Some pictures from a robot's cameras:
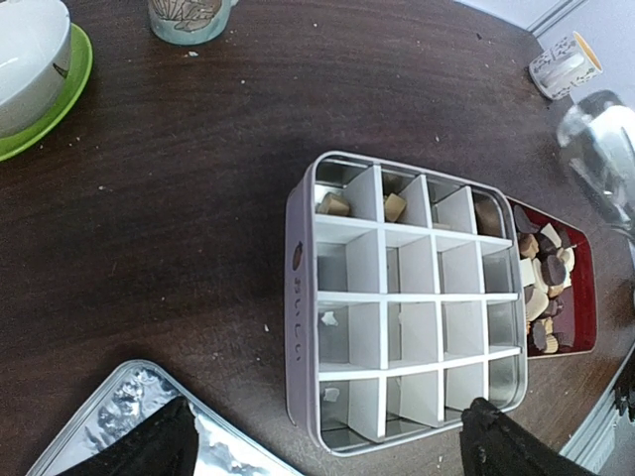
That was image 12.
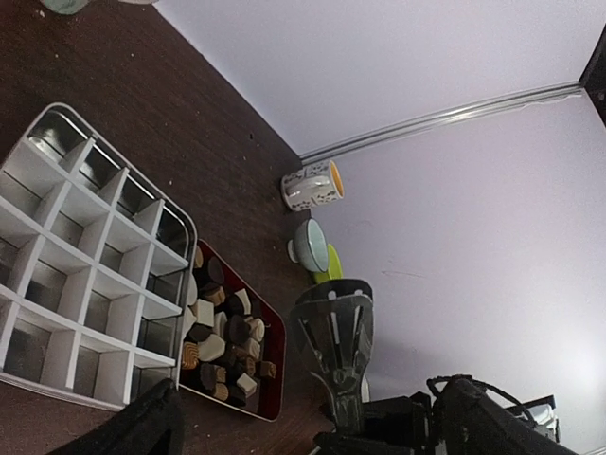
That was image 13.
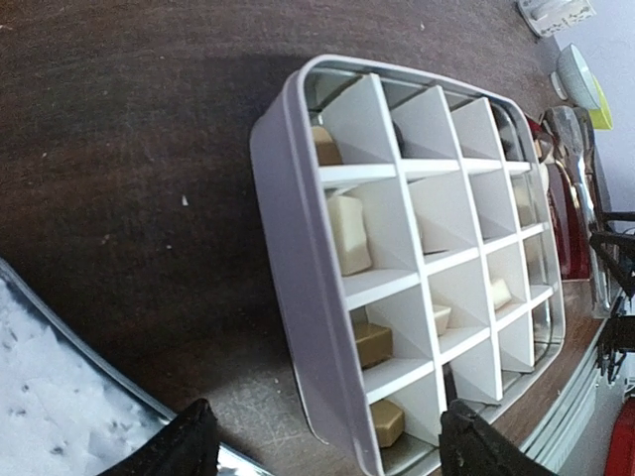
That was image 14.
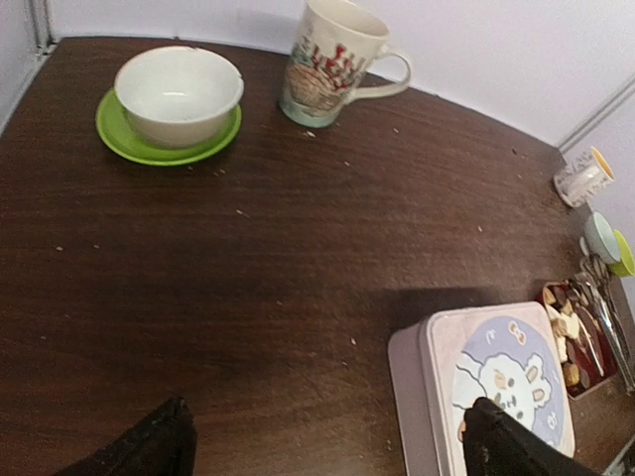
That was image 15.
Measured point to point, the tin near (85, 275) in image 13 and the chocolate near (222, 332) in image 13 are 8 in apart.
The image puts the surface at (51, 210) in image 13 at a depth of 6 in.
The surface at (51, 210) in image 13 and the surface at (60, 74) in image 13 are 7 in apart.
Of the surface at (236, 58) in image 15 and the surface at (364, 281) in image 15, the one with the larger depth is the surface at (236, 58) in image 15.
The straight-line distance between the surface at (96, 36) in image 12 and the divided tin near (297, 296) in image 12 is 12 in.
